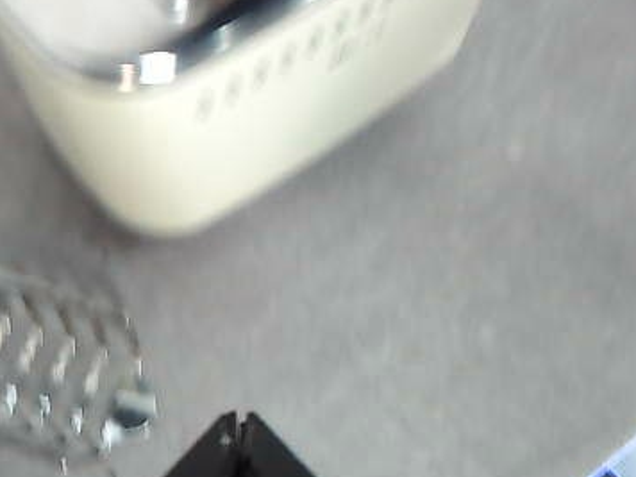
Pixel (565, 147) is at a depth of 498 mm.
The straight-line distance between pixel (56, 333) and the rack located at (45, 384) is 29 mm.
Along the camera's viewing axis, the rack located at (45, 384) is 423 mm out.
